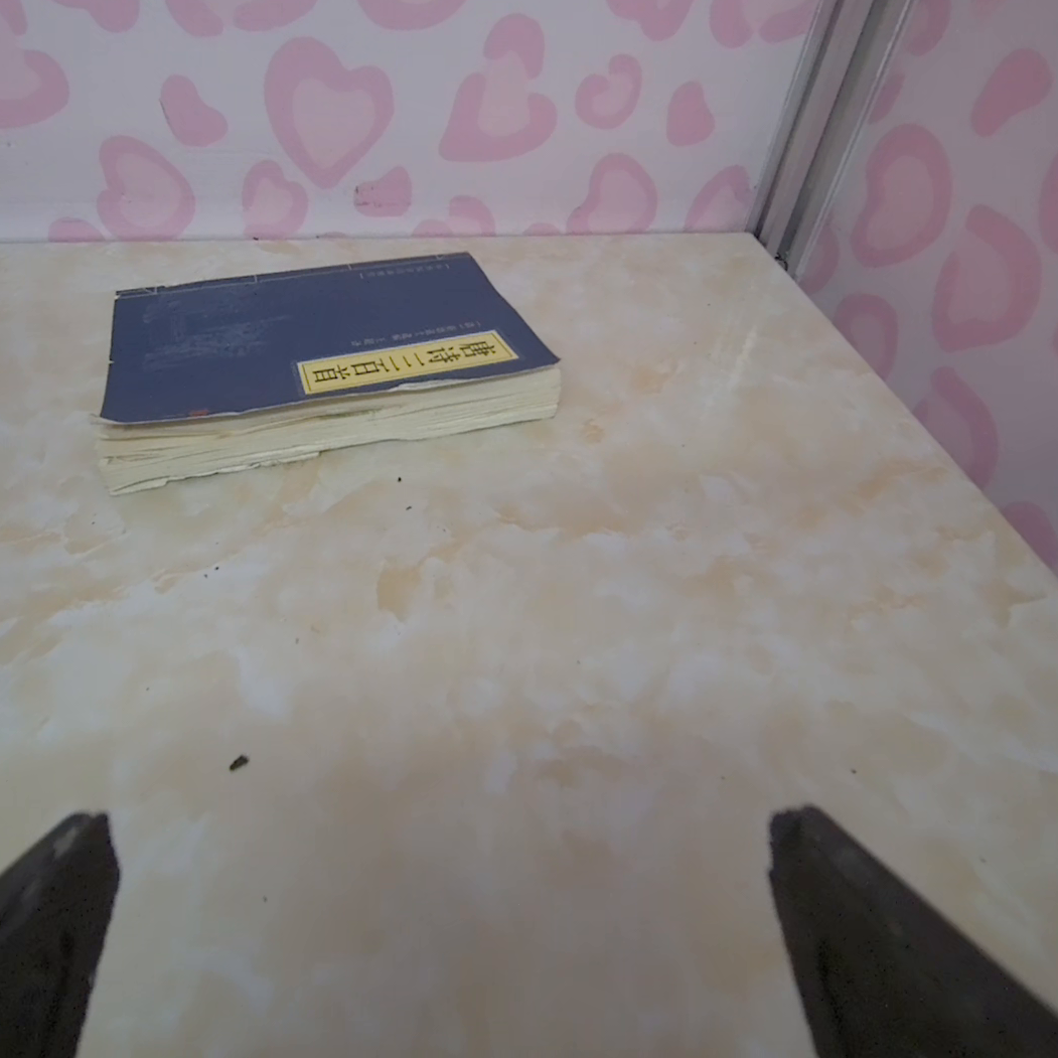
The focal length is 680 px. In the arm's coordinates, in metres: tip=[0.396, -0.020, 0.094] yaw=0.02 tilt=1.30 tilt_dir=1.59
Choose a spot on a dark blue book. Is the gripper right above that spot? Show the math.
Dark blue book: at (314, 349)
Going straight down, the gripper lands at: (423, 1007)
Error right in the image ≈ -0.052 m
Error up in the image ≈ 0.221 m
Image right, in the arm's axes = (cos(yaw), sin(yaw)) = (cos(0.02), sin(0.02)) = (1.000, 0.020)
Image up, in the arm's axes = (-sin(yaw), cos(yaw)) = (-0.020, 1.000)
Move = error right × image right + error up × image up = -0.052 × (1.000, 0.020) + 0.221 × (-0.020, 1.000) = (-0.056, 0.220) m
New position = tip + move = (0.396, -0.020) + (-0.056, 0.220) = (0.340, 0.200) m
Length of the move = √((-0.056)² + 0.220²) = 0.227 m
Lined up (within 0.02 m)? 0.227 ≥ 0.02, so no
